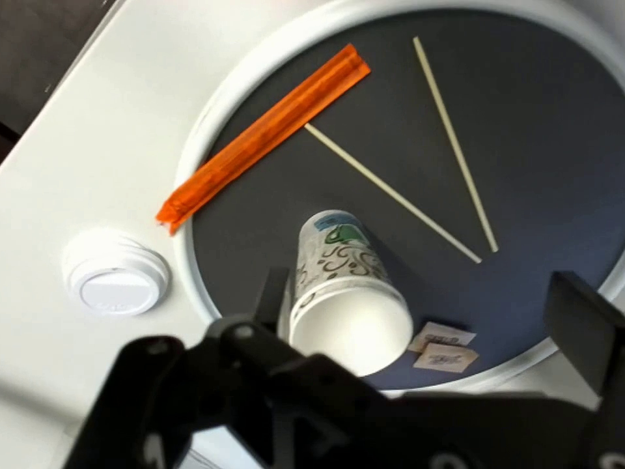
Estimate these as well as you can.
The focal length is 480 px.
For this photo, is the spot at x=234, y=427 or the spot at x=535, y=207 closer to the camera? Answer in JSON. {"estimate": "spot at x=234, y=427"}
How much more remote from the camera is the spot at x=356, y=221 than the spot at x=152, y=53? (Unit: cm) Answer in JSON. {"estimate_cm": 6.5}
Quick check: how far is the spot at x=234, y=427 from the spot at x=535, y=207? (Unit: cm) Answer in JSON. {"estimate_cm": 39.9}
What's the as-the-crow-flies distance from the spot at x=152, y=53 to the spot at x=579, y=319? (Unit: cm) Answer in JSON. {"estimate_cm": 33.9}
